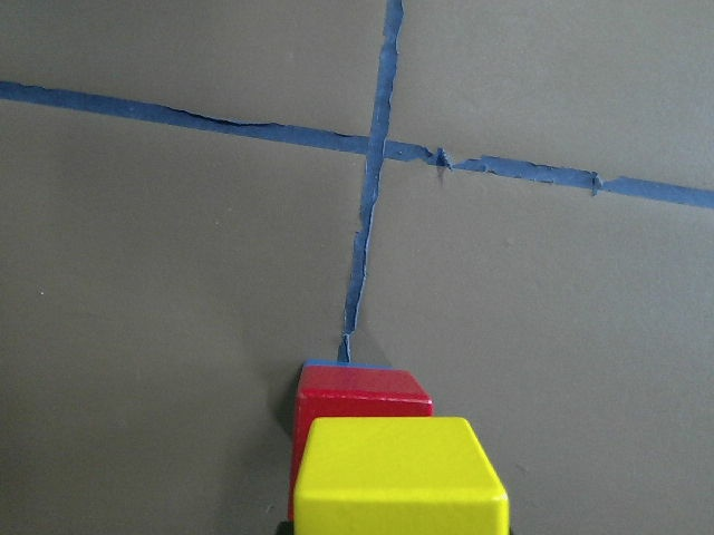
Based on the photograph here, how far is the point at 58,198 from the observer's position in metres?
0.281

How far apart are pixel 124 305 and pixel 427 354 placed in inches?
6.62

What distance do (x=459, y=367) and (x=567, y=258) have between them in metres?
0.087

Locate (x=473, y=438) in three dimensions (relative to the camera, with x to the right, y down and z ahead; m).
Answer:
(0.034, 0.049, 0.150)

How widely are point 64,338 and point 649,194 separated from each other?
1.099 feet

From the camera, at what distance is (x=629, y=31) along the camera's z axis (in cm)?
29.4

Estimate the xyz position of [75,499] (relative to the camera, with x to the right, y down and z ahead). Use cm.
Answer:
(-15.3, 12.5, 28.0)

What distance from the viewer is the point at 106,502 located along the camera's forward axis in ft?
0.922

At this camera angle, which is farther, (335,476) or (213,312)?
(213,312)

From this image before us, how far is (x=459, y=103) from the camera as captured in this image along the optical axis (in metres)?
0.290

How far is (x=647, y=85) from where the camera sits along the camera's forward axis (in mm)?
294

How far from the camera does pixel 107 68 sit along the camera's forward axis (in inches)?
11.09

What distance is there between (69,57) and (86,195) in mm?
76

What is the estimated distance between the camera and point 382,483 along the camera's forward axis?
0.422 feet

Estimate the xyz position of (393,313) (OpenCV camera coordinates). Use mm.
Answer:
(20, 24, 288)

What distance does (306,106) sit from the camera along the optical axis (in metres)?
0.286

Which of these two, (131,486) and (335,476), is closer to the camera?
(335,476)

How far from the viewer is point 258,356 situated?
0.935ft

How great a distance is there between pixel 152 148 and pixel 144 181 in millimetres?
18

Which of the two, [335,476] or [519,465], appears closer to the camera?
[335,476]

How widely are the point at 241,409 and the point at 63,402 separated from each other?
96 mm
